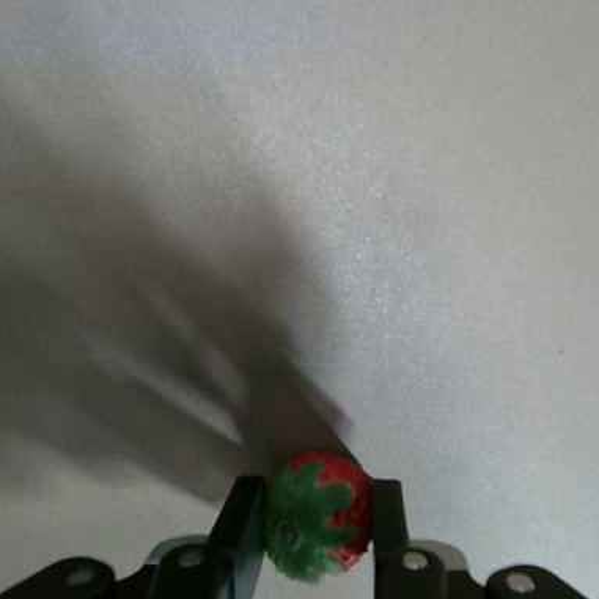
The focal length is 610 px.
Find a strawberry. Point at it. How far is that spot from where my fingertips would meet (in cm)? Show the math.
Where the fingertips would meet: at (317, 537), depth ≈ 16.4 cm
Strawberry: at (316, 513), depth ≈ 14.3 cm
Forward = object depth - fingertip depth = 14.3 - 16.4 = -2.1 cm
Right of the fingertips ≈ 0.1 cm
Down from the fingertips ≈ -1.4 cm
Total distance = sqrt(forward^2 + right^2 + down^2) = sqrt((-2.1)^2 + 0.1^2 + (-1.4)^2) = 2.5 cm
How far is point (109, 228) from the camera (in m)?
0.121
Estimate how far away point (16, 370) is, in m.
0.127
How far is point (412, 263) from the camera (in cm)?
15.0
